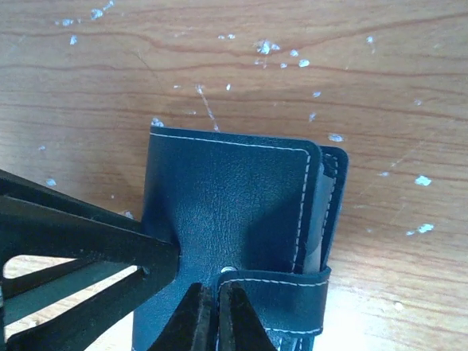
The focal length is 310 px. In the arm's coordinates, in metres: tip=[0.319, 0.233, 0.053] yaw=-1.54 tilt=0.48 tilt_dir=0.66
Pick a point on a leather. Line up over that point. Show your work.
Leather: pixel (221, 207)
Where the gripper would land: (233, 273)
Error right in the picture ≈ -0.005 m
Error up in the picture ≈ 0.024 m
Picture right, in the arm's axes = (cos(yaw), sin(yaw)) = (cos(-1.54), sin(-1.54)) = (0.031, -1.000)
Picture up, in the arm's axes = (-sin(yaw), cos(yaw)) = (1.000, 0.031)
Move = error right * picture right + error up * picture up = -0.005 * (0.031, -1.000) + 0.024 * (1.000, 0.031) = (0.024, 0.006) m
Goal = tip + move = (0.319, 0.233) + (0.024, 0.006) = (0.343, 0.239) m
Distance to move = sqrt(0.024^2 + 0.006^2) = 0.025 m
Lined up to begin with (within 0.02 m)? 0.025 >= 0.02, so no
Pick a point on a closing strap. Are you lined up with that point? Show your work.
Closing strap: pixel (282, 297)
Where the gripper would land: (233, 273)
Error right in the picture ≈ 0.018 m
Error up in the picture ≈ -0.003 m
Picture right, in the arm's axes = (cos(yaw), sin(yaw)) = (cos(-1.54), sin(-1.54)) = (0.031, -1.000)
Picture up, in the arm's axes = (-sin(yaw), cos(yaw)) = (1.000, 0.031)
Move = error right * picture right + error up * picture up = 0.018 * (0.031, -1.000) + (-0.003) * (1.000, 0.031) = (-0.002, -0.018) m
Goal = tip + move = (0.319, 0.233) + (-0.002, -0.018) = (0.317, 0.215) m
Distance to move = sqrt((-0.002)^2 + (-0.018)^2) = 0.018 m
Lined up (within 0.02 m)? 0.018 < 0.02, so yes
